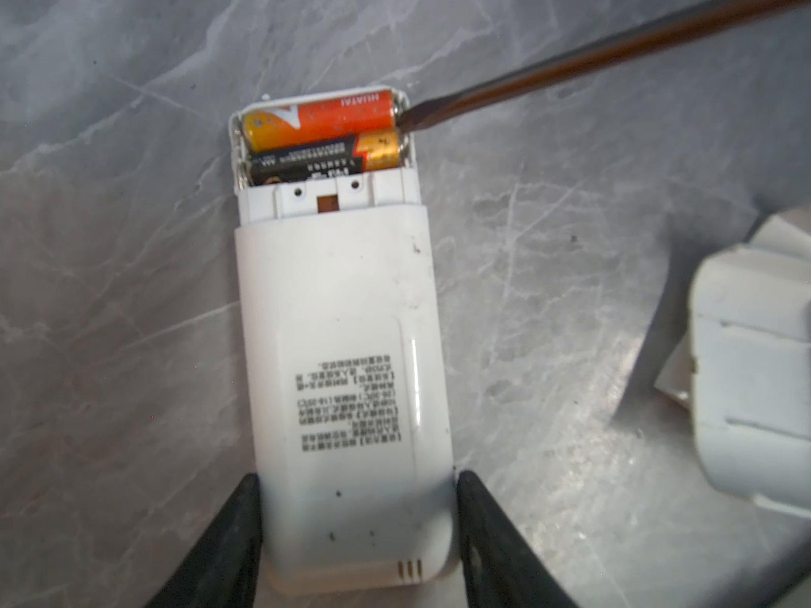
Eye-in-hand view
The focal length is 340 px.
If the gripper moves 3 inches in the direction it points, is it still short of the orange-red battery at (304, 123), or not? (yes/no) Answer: No
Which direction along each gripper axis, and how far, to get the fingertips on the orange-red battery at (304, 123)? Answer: Left by 0.6 inches, up by 3.4 inches, forward by 1.8 inches
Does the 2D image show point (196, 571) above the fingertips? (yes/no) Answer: No
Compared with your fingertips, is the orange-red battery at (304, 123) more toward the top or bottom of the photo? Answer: Top
